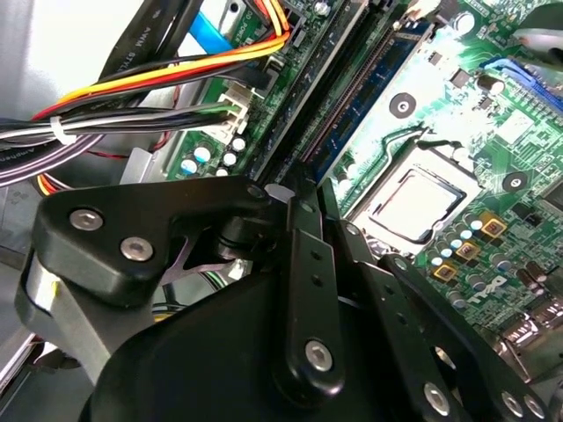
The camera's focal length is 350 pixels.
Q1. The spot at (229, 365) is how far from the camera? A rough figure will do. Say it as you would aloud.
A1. sixty-two millimetres

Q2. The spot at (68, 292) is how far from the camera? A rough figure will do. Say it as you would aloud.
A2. sixty-eight millimetres

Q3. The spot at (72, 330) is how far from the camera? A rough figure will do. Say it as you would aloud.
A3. sixty-nine millimetres

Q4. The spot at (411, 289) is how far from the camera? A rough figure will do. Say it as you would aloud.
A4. one hundred eight millimetres

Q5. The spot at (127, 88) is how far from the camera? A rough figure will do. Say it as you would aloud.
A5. one hundred seven millimetres

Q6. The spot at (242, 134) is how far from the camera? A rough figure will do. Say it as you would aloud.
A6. one hundred fifty-nine millimetres

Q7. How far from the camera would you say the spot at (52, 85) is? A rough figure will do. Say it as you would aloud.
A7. one hundred seventy-four millimetres

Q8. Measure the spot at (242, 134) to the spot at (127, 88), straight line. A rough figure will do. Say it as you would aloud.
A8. sixty millimetres

